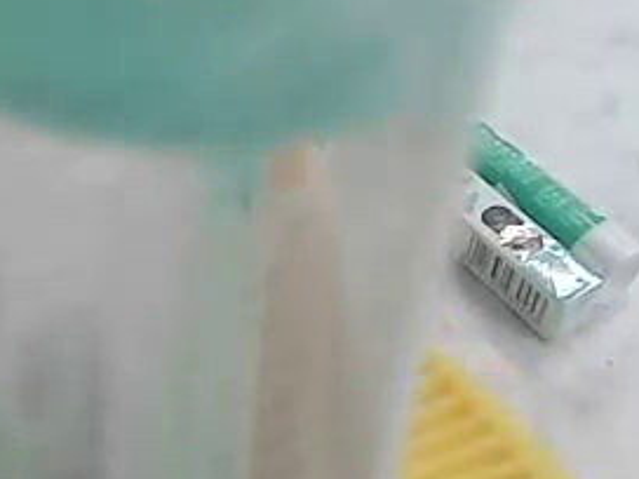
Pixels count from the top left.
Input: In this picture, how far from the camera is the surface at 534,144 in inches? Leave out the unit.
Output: 13.0
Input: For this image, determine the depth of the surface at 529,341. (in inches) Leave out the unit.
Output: 11.0
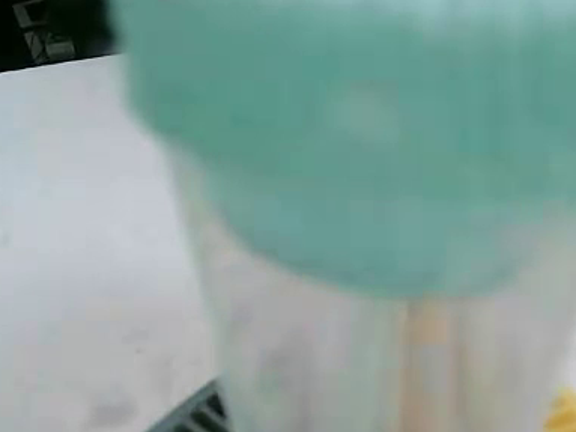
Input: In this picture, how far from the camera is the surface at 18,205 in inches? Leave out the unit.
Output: 14.1
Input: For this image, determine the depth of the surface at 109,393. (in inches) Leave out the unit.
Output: 10.4
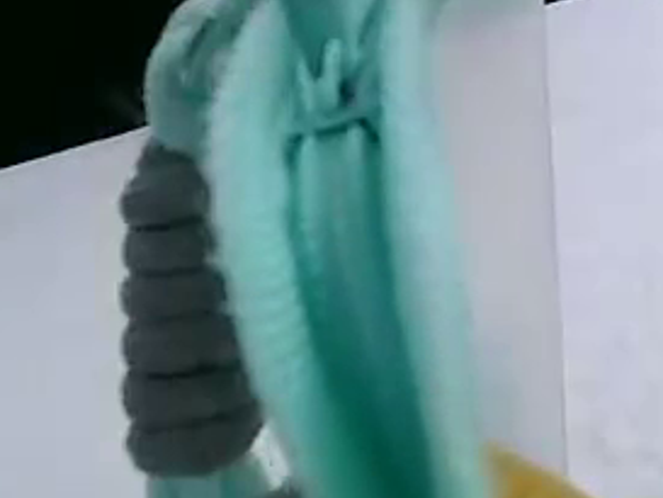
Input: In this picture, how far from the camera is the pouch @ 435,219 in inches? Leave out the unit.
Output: 4.5
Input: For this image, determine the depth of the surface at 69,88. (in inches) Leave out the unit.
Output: 28.7
